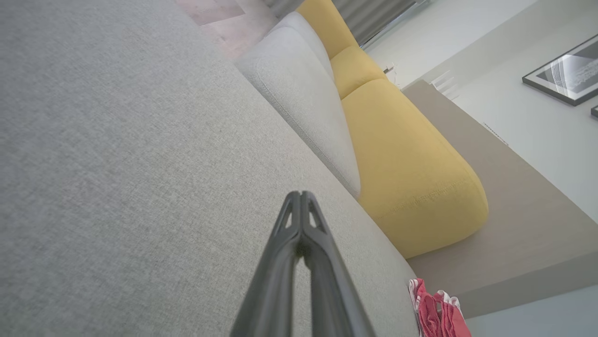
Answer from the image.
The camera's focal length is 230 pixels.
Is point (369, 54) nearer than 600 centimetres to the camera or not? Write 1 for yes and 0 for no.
1
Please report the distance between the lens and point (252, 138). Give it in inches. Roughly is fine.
12 inches.
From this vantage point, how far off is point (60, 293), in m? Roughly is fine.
0.11 metres.
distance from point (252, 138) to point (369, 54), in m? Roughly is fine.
3.12 metres.
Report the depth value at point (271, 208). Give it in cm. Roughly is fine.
25 centimetres.
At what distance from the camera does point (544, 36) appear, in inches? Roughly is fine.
59 inches.
